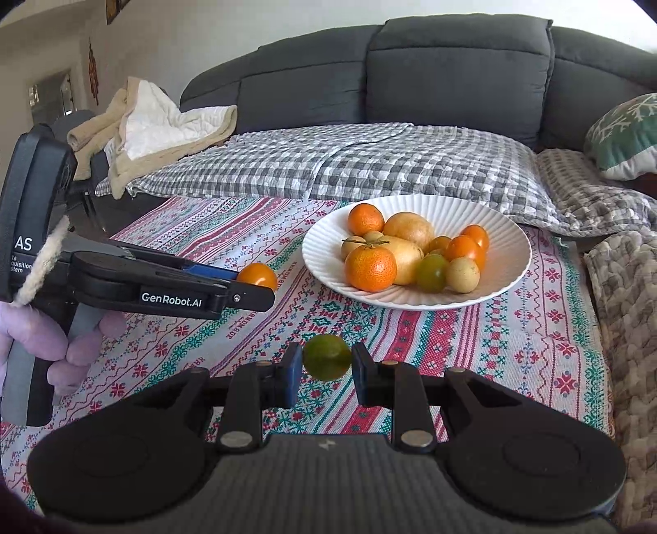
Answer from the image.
depth diff the point at column 524, row 223 - the point at column 286, row 344	4.9cm
the point at column 116, row 194 distance from lens	88.4cm
Distance (the point at column 286, row 344, the point at column 473, row 403)	18.6cm
deeper object, the point at column 504, row 269 vs the point at column 282, row 441	The point at column 504, row 269
depth excess of the point at column 475, row 174 over the point at column 473, row 403	29.7cm
measured distance the point at column 282, row 441 to the point at column 475, row 174	41.3cm
